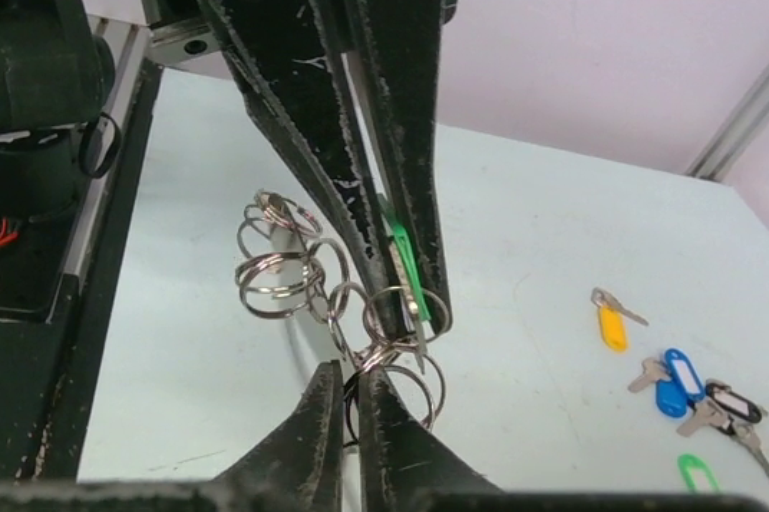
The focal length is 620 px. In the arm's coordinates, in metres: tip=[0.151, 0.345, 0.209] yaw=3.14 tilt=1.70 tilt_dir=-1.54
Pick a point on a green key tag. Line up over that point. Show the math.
Green key tag: pixel (693, 471)
Where the gripper would land: (353, 375)
Offset right in the picture ≈ 0.298 m
Offset up in the picture ≈ 0.135 m (measured parallel to the ground, though from here the point appears below the landing spot)
Picture right, in the arm's axes = (cos(yaw), sin(yaw)) = (cos(3.14), sin(3.14)) = (-1.000, 0.002)
Picture up, in the arm's axes = (-sin(yaw), cos(yaw)) = (-0.002, -1.000)
Move = offset right * picture right + offset up * picture up = 0.298 * (-1.000, 0.002) + 0.135 * (-0.002, -1.000) = (-0.298, -0.134) m
Goal = tip + move = (0.151, 0.345) + (-0.298, -0.134) = (-0.147, 0.211) m
Length of the move = sqrt((-0.298)^2 + (-0.134)^2) = 0.327 m
Already lined up (within 0.02 m)? 0.327 >= 0.02, so no
